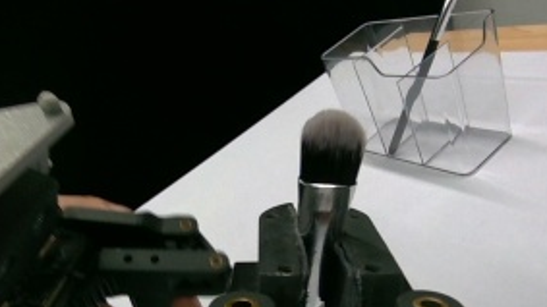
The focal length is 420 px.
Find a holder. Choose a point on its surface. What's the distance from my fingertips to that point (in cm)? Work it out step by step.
Where the fingertips would meet: pixel (307, 238), depth ≈ 11.2 cm
Holder: pixel (455, 132), depth ≈ 29.9 cm
Forward = object depth - fingertip depth = 29.9 - 11.2 = 18.7 cm
Right of the fingertips ≈ 12.1 cm
Down from the fingertips ≈ -6.5 cm
Straight-line distance = √(forward² + right² + down²) = √(18.7² + 12.1² + (-6.5)²) = 23.2 cm
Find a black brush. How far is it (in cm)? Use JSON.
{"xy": [333, 143], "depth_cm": 7.8}
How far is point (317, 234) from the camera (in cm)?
9.0
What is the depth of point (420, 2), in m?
1.426
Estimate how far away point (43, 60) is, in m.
0.841
